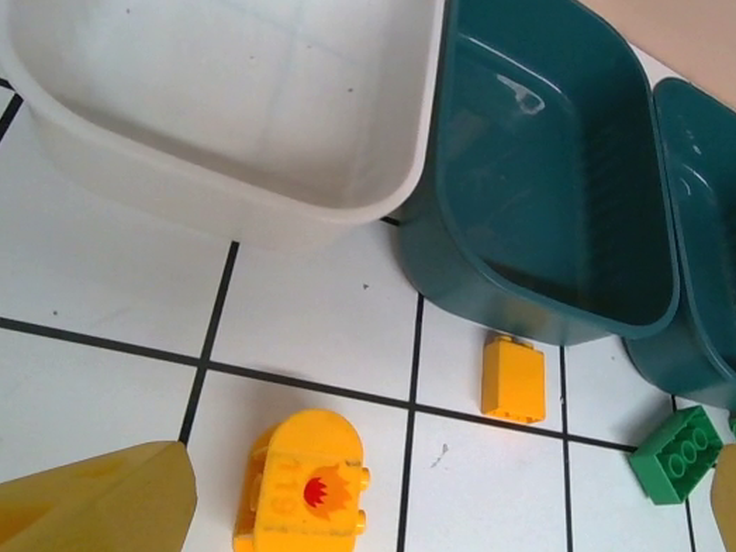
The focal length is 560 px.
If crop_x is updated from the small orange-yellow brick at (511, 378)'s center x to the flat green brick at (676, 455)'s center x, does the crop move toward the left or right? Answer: right
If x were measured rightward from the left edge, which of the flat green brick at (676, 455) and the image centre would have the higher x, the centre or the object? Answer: the object
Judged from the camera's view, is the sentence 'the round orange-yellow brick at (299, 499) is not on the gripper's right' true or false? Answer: true
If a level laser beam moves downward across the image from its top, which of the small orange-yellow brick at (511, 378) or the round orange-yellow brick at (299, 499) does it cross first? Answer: the small orange-yellow brick
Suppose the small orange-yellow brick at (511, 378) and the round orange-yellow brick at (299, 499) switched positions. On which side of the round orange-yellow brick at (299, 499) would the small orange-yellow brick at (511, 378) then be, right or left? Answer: left
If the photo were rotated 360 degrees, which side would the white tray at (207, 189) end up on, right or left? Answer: left
